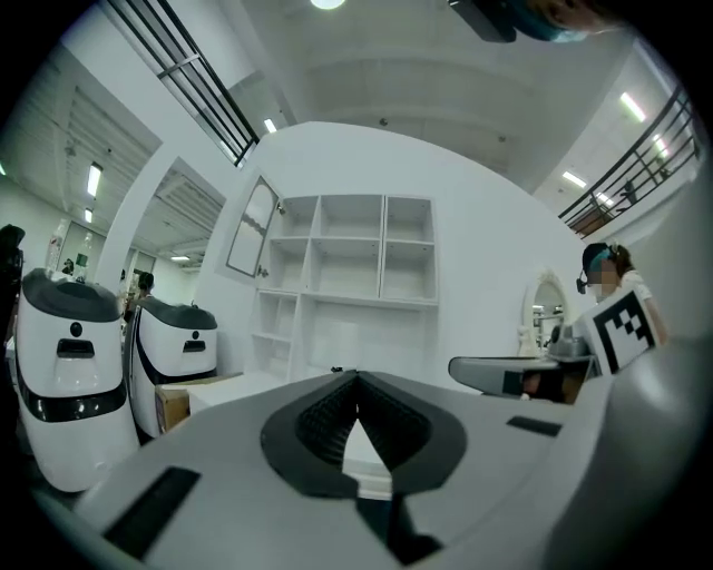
1. What's the z-distance of the spot at column 339, row 245 from the camera?
roughly 0.921 m
2. State how much farther from the camera the spot at column 260, row 153 is than the spot at column 382, row 314.
roughly 0.640 m
3. Measure the straight-line distance from the spot at column 339, row 245 to the spot at column 500, row 382.
roughly 0.908 m
4. What distance is there between the spot at column 254, row 153 and the spot at column 260, row 153?
roughly 0.127 m
5. How far off is the spot at column 509, row 328 from whoever took this picture?
roughly 0.832 m
6. How far is the spot at column 500, row 382 from where the picture was taken?
roughly 0.090 m
